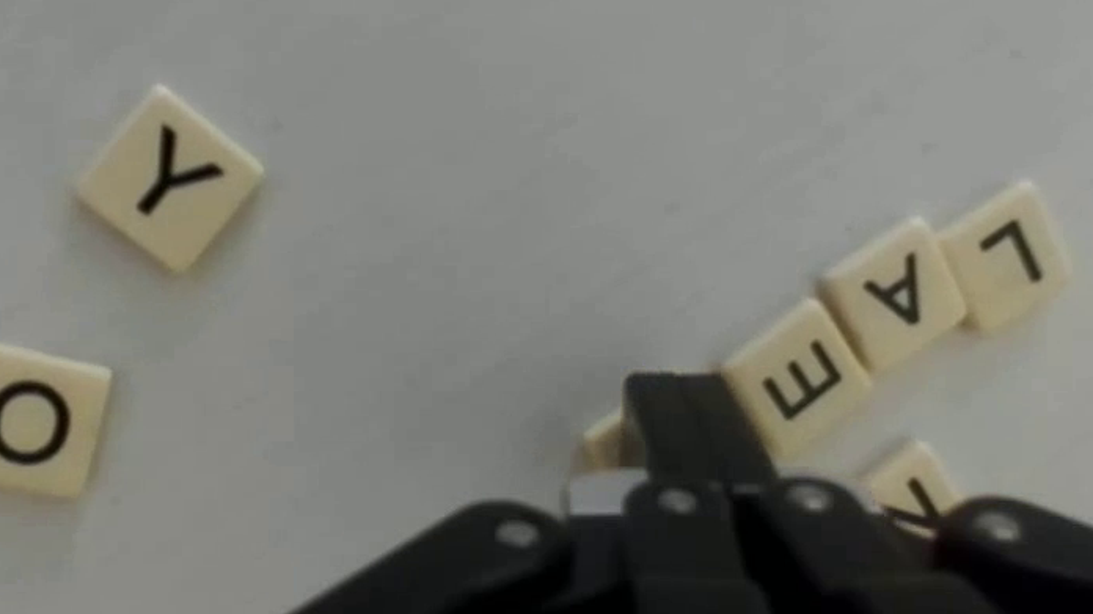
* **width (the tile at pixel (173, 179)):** 2 centimetres
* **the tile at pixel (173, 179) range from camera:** 15 centimetres
